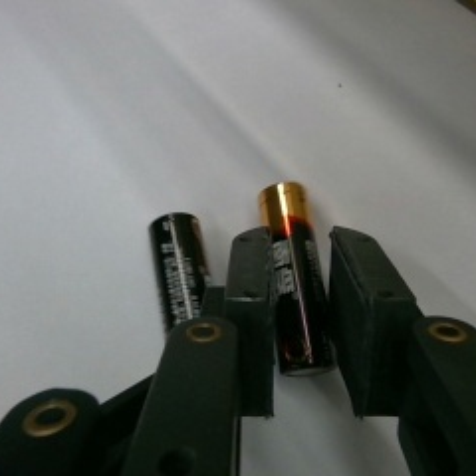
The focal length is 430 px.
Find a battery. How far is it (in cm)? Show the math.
Location: (298, 298)
Edges: (284, 182), (307, 373)
Span in pixels = √((307 - 284)² + (373 - 182)²) = 192 px
Actual span ≈ 4.3 cm
Distance = focal length × actual span / span in pixels = 430 × 4.3 / 192 = 9.6 cm
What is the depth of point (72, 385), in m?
0.106
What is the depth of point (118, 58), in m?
0.154
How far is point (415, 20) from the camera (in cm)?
15.8
